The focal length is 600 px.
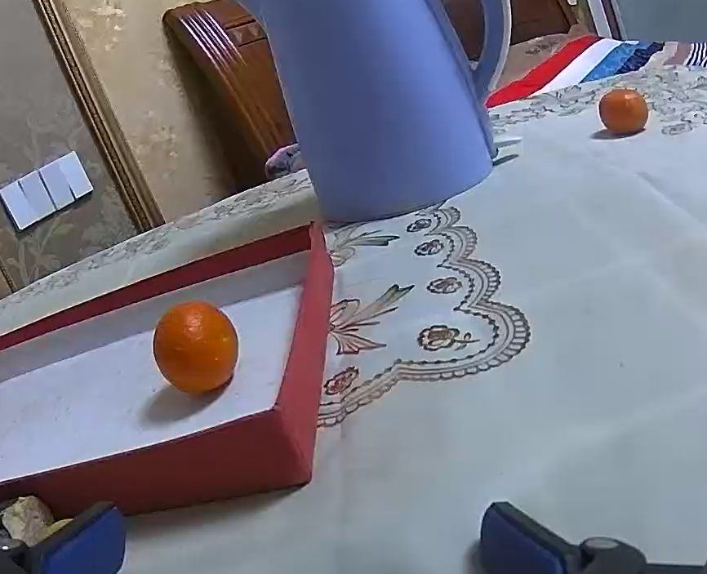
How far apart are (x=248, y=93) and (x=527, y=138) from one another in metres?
0.889

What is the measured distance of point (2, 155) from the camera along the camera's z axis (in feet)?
3.265

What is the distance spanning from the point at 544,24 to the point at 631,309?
7.570ft

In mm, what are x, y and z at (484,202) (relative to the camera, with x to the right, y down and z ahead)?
(91, -60, 416)

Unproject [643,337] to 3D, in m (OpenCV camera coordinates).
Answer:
(0.114, 0.017, 0.219)

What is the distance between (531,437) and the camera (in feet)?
0.629

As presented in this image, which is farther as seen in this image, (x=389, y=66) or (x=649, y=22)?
(x=649, y=22)

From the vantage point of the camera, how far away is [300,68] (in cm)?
44.7

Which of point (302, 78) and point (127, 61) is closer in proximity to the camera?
point (302, 78)

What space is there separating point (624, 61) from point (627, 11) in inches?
70.37

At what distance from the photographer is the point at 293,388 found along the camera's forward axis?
0.218 m

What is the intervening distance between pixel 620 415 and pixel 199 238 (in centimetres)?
47.8

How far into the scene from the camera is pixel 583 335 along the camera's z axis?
235 mm

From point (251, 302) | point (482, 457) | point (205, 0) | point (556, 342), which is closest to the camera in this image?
point (482, 457)

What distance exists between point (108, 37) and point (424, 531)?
1.300 meters

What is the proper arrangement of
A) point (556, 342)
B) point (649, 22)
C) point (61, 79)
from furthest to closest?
point (649, 22), point (61, 79), point (556, 342)

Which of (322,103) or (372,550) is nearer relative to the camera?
(372,550)

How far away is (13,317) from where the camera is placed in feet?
2.001

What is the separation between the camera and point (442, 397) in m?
0.229

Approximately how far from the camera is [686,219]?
0.295 m

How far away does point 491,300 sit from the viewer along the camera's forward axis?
287 millimetres

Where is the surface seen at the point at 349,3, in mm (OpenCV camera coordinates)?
(1, -208, 412)

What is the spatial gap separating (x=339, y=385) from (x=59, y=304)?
435 mm
